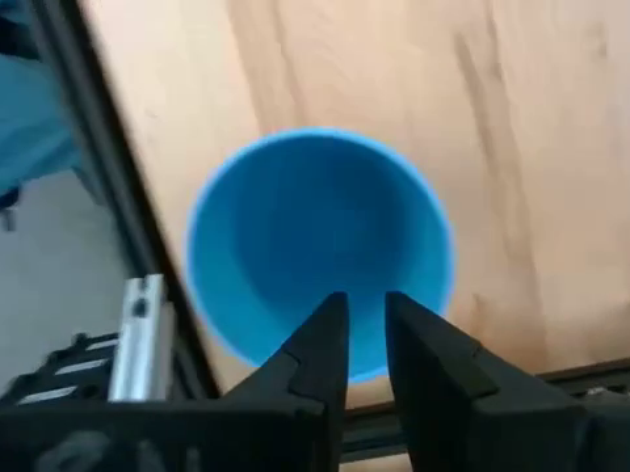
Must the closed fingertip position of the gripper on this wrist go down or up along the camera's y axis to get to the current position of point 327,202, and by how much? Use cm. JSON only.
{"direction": "up", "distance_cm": 3.5}

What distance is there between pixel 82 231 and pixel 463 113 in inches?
31.75

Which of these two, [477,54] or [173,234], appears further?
[173,234]

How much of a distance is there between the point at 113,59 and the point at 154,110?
0.100 feet

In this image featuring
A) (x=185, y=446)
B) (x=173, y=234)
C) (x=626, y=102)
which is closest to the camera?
(x=185, y=446)

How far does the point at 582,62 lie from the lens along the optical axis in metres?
0.18

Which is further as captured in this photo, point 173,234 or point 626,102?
point 173,234

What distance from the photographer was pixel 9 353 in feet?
2.98

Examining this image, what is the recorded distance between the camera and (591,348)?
20.5cm

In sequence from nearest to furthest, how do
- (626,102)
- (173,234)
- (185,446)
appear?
(185,446) < (626,102) < (173,234)

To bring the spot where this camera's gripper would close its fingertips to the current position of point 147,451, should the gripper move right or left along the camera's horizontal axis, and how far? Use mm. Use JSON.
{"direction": "left", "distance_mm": 29}

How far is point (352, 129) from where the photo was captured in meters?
0.20

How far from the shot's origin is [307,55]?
0.20m

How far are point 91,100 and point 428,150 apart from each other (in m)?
0.17

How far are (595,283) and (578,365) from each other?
4.4cm

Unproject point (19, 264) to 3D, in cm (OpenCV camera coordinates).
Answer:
(-57.9, 5.5, 85.1)

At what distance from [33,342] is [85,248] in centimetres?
25.5

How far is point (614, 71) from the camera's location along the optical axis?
18.0 centimetres

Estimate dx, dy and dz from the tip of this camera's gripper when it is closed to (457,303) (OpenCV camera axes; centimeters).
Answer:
(5.7, 1.5, 10.3)

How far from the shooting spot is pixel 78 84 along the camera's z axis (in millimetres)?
211

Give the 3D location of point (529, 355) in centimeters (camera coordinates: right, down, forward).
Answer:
(10.9, 6.1, 21.1)

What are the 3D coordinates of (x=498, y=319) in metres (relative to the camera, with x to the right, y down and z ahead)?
(0.092, 0.042, 0.209)

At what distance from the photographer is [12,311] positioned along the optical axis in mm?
881

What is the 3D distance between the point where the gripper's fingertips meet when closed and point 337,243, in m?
0.10

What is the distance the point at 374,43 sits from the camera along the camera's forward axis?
0.19m

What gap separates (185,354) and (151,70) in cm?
15.0
